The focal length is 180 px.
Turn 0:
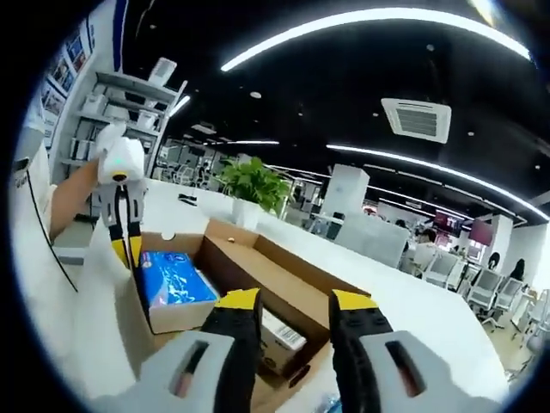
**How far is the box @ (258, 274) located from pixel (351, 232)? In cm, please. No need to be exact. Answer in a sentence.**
The distance of the box @ (258, 274) from pixel (351, 232) is about 101 cm.

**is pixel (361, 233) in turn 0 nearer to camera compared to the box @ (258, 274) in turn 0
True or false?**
False.

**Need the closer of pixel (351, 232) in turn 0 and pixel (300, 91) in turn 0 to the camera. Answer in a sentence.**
When pixel (351, 232) in turn 0 and pixel (300, 91) in turn 0 are compared by distance to the camera, the closer is pixel (351, 232) in turn 0.

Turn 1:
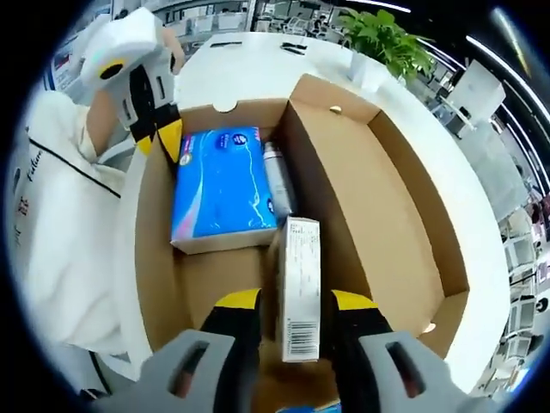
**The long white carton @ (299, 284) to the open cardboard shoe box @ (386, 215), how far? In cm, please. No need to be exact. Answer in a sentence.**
Taking depth into account, the long white carton @ (299, 284) and the open cardboard shoe box @ (386, 215) are 11 cm apart.

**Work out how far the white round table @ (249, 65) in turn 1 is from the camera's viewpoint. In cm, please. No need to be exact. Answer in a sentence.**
The white round table @ (249, 65) in turn 1 is at a depth of 44 cm.

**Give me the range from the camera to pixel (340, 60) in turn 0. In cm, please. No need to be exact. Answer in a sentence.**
Measured from the camera, pixel (340, 60) in turn 0 is 161 cm away.

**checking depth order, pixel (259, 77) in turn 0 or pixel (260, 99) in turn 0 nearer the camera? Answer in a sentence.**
Between pixel (259, 77) in turn 0 and pixel (260, 99) in turn 0, the one more in the foreground is pixel (259, 77) in turn 0.

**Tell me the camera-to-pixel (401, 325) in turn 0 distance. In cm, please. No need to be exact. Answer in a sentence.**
The distance between the lens and pixel (401, 325) in turn 0 is 31 cm.

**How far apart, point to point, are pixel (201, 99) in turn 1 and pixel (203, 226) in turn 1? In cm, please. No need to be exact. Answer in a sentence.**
Pixel (201, 99) in turn 1 and pixel (203, 226) in turn 1 are 33 cm apart.

